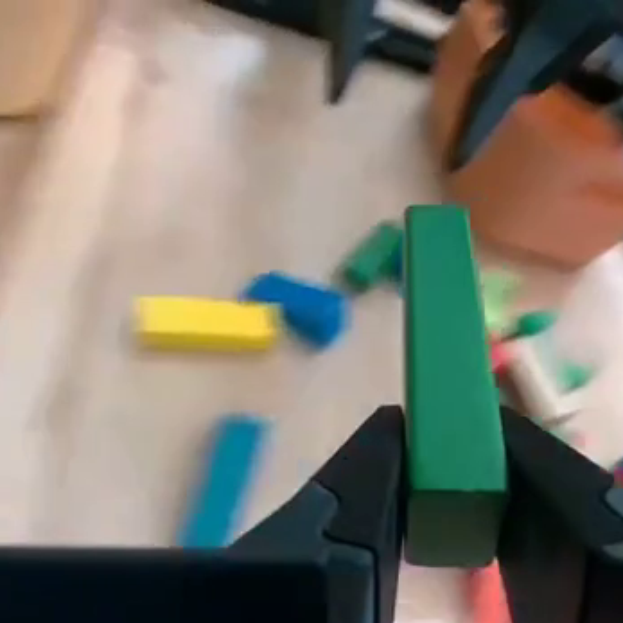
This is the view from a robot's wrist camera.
Toward the green bar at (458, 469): does the blue bar block at (230, 464) go closer to the camera or farther from the camera?
closer
Quick one: in the image, is the blue bar block at (230, 464) right of the green bar or left of it?
left
Would the green bar turn out too wide for fingers spreading to 30 millimeters? True or false?
false
